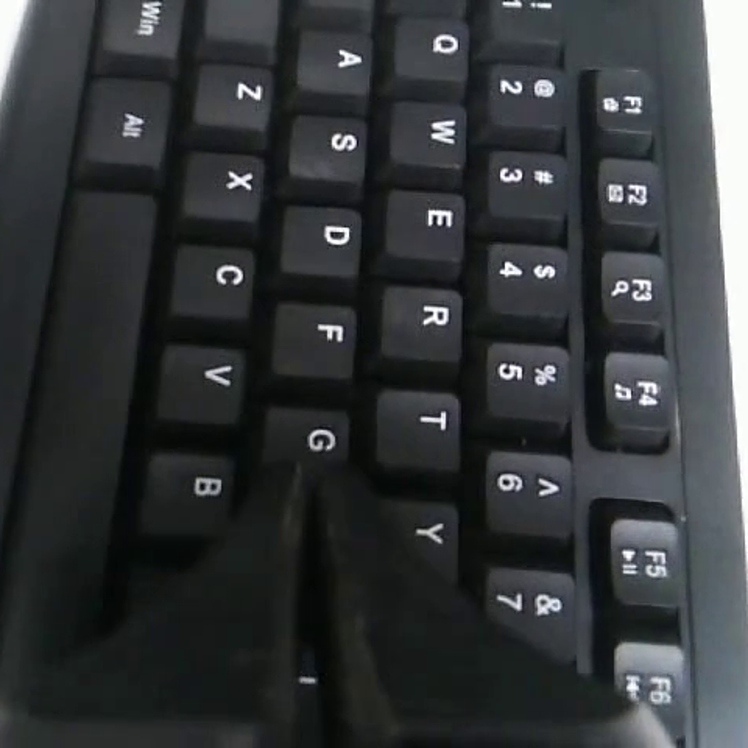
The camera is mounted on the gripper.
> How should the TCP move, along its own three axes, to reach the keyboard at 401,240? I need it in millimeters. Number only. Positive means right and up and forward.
(+17, +41, +39)
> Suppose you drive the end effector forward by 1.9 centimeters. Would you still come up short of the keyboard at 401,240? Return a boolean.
True
